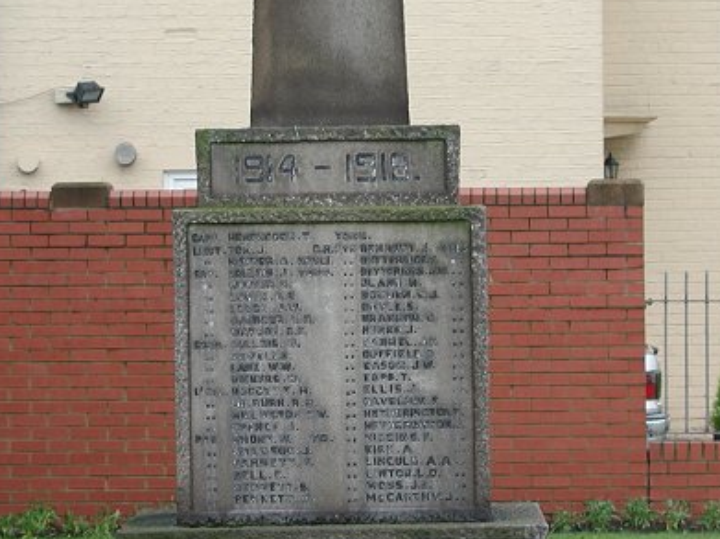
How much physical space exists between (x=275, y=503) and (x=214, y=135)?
1.24 meters

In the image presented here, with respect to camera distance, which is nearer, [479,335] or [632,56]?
[479,335]

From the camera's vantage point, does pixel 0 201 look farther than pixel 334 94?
Yes

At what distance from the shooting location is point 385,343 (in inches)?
239

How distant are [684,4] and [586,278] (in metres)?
6.88

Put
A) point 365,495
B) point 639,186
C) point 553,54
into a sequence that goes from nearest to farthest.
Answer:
point 365,495
point 639,186
point 553,54

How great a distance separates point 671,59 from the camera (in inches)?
730

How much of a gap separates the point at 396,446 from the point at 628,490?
664 cm

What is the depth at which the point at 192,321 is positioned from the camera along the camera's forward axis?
6.09 meters

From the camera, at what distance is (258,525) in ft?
19.8

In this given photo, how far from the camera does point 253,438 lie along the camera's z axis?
606 centimetres

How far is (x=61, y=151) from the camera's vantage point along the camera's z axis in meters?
15.7

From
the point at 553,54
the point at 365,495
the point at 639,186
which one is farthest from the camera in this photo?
the point at 553,54

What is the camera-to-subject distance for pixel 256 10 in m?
6.44

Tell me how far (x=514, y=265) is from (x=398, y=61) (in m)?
6.14

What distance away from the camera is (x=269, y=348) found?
607 cm

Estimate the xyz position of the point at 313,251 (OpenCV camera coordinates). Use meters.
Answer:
(-0.15, -0.06, 6.08)

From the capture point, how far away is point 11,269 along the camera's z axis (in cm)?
1256

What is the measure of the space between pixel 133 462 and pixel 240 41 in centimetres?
464

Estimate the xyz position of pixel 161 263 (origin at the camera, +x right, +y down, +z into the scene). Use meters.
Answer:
(-1.36, -0.04, 12.52)

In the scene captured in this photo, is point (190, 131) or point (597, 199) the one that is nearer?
point (597, 199)

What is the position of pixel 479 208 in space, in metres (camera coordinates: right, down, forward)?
(0.40, -0.20, 6.09)

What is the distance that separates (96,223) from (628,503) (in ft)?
13.4
